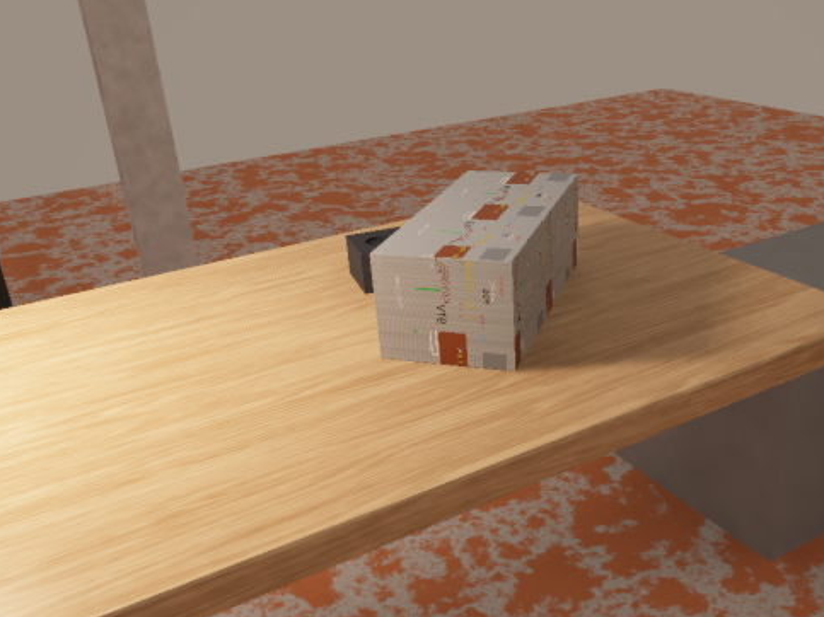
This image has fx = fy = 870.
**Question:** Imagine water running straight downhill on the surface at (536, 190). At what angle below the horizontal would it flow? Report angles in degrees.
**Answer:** 0°.

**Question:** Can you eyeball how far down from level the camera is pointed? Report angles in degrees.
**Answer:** 23°.

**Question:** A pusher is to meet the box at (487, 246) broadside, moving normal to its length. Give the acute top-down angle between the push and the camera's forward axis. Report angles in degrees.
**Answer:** 69°.

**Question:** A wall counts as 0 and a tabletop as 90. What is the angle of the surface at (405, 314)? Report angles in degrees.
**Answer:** 0°.

